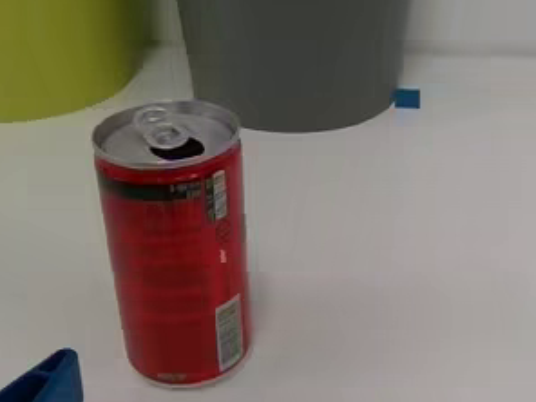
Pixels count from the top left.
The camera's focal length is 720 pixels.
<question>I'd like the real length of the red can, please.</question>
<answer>11.0 centimetres.</answer>
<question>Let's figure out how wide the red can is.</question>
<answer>5.0 centimetres.</answer>
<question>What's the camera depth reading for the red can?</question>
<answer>24.7 centimetres.</answer>
